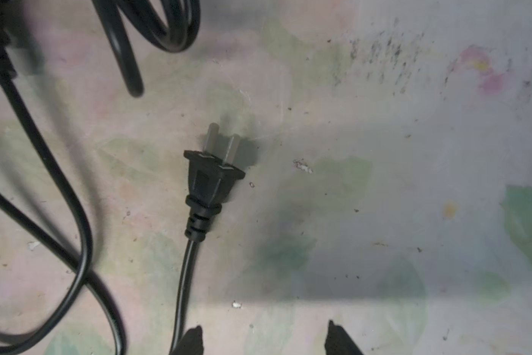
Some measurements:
1. How far am I from the loose plug located at (211, 176), measured at the fingertips? (Unit: mm) Number only.
65
